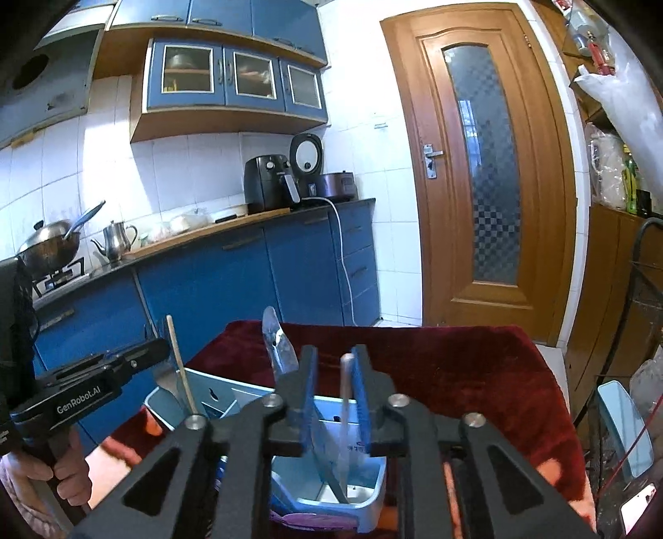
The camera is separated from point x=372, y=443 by 7 cm.
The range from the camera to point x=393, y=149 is 121 cm.
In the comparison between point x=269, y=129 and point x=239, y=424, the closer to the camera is point x=239, y=424.
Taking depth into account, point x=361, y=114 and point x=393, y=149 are 30 cm apart.
